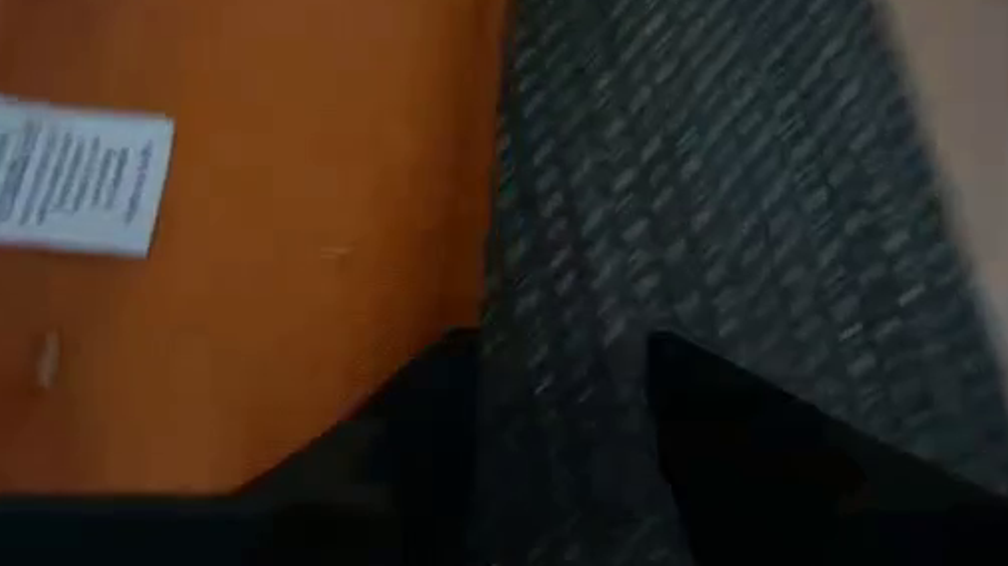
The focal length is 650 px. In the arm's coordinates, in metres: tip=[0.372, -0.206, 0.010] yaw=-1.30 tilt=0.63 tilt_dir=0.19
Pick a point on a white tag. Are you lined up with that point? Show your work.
White tag: pixel (40, 176)
Going straight down, the gripper lands at: (554, 361)
Offset right in the picture ~ -0.099 m
Offset up in the picture ~ 0.036 m
Picture right, in the arm's axes = (cos(yaw), sin(yaw)) = (cos(-1.30), sin(-1.30)) = (0.267, -0.964)
Picture up, in the arm's axes = (-sin(yaw), cos(yaw)) = (0.964, 0.267)
Move = offset right * picture right + offset up * picture up = -0.099 * (0.267, -0.964) + 0.036 * (0.964, 0.267) = (0.008, 0.105) m
Goal = tip + move = (0.372, -0.206) + (0.008, 0.105) = (0.380, -0.101) m
Distance to move = sqrt(0.008**2 + 0.105**2) = 0.105 m
Lined up (within 0.02 m)? 0.105 >= 0.02, so no
